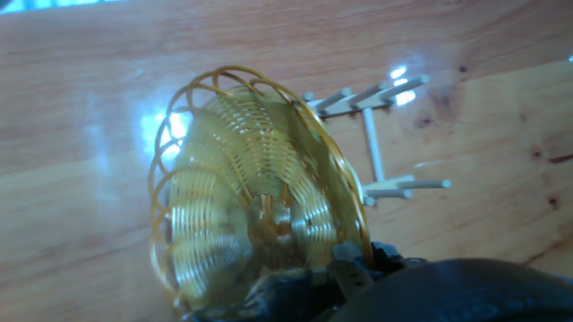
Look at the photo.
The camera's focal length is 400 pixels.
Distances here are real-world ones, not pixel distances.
[INFO] distance the point at (x=10, y=91) to the point at (x=143, y=96): 13.0 cm.
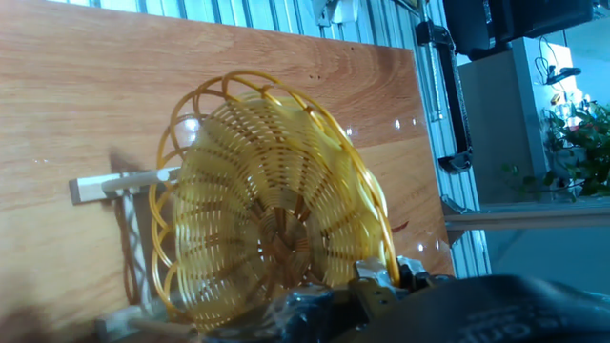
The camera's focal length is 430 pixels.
[INFO] distance the point at (x=314, y=30) to the point at (x=172, y=104): 26.4 cm.
